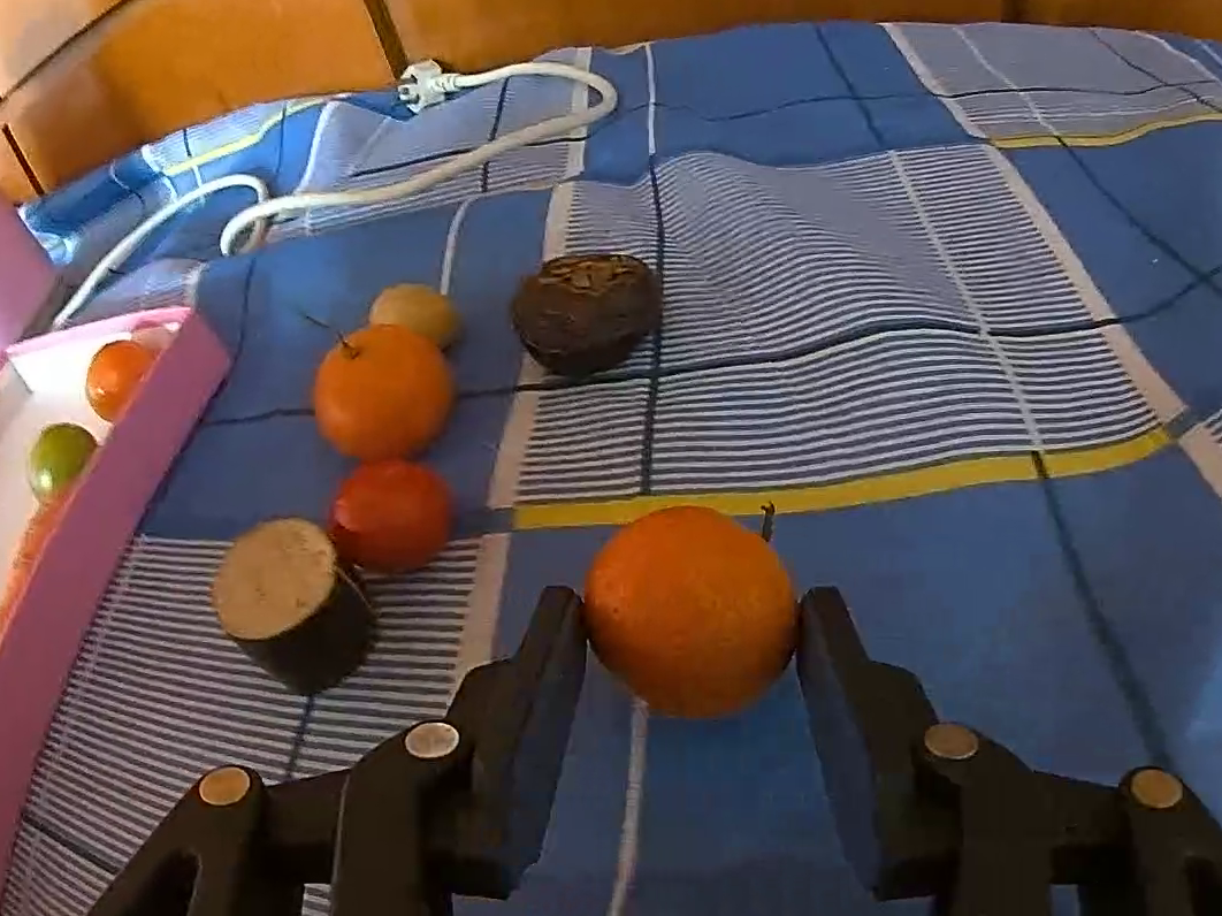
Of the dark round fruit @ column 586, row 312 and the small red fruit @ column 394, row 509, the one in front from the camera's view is the small red fruit.
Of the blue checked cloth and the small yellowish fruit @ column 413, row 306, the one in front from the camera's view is the blue checked cloth.
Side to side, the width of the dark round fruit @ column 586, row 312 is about 4.2 cm.
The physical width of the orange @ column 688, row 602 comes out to 3.5 cm.
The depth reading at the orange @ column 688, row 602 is 10.8 cm.
